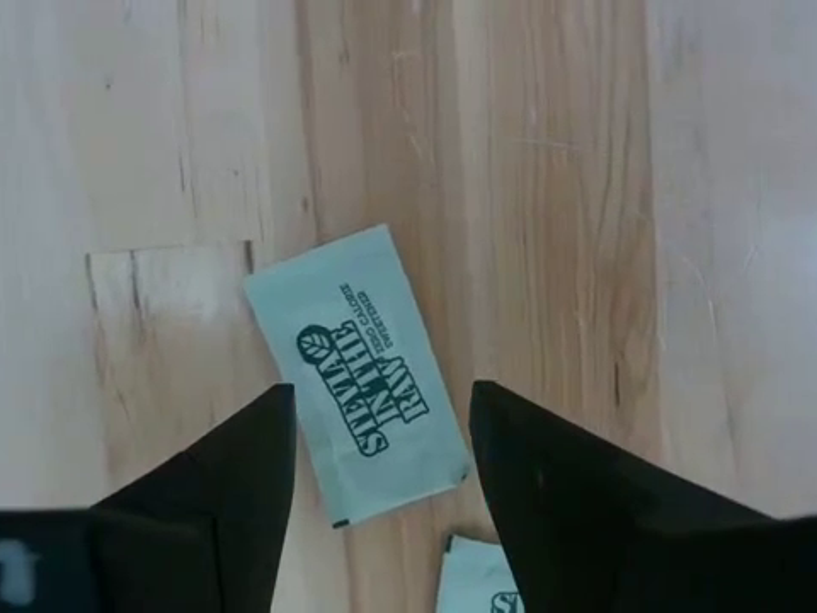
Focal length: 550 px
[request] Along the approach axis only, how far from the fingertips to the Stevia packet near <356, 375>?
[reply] 1.7cm
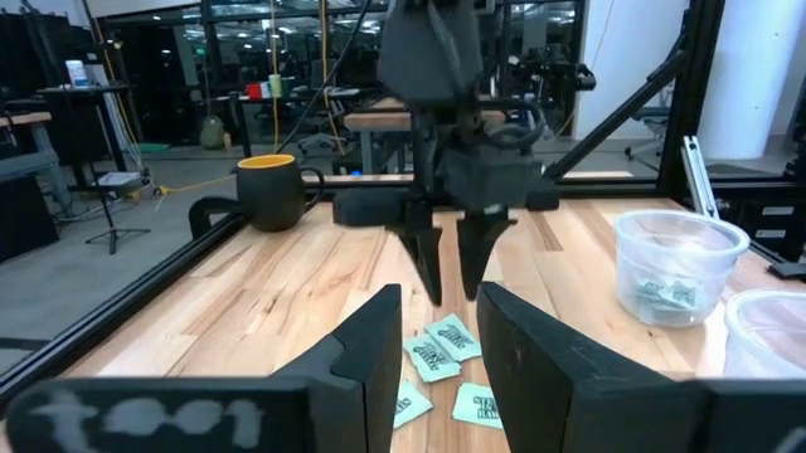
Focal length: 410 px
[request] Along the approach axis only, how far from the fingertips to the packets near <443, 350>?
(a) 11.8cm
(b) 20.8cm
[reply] (b) 20.8cm
